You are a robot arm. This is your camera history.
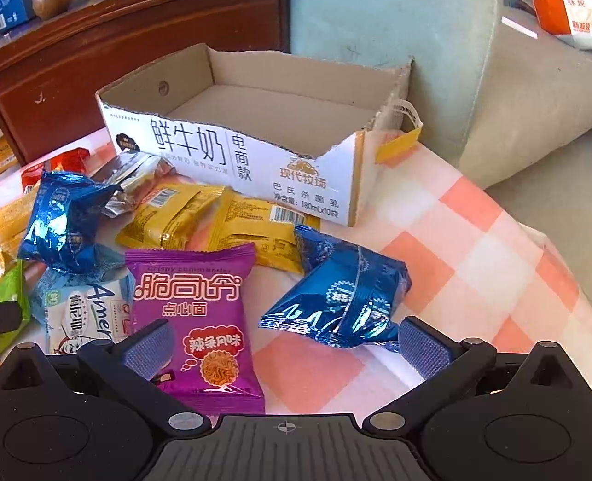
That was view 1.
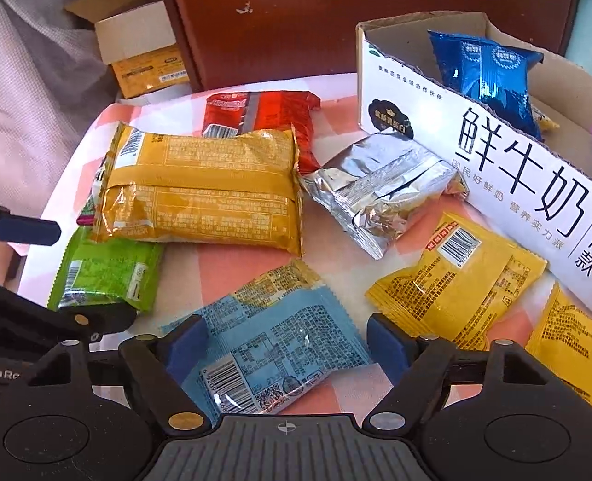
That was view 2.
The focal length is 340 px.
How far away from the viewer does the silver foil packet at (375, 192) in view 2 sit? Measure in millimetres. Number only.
171
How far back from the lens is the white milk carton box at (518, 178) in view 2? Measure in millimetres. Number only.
149
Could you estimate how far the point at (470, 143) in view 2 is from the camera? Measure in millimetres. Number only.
167
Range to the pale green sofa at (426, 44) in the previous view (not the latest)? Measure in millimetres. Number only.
287
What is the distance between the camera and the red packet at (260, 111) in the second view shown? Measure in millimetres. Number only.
226
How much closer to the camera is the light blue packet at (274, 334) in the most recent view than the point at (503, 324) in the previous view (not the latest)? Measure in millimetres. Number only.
72
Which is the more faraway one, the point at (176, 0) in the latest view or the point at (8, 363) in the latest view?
point at (176, 0) in the latest view
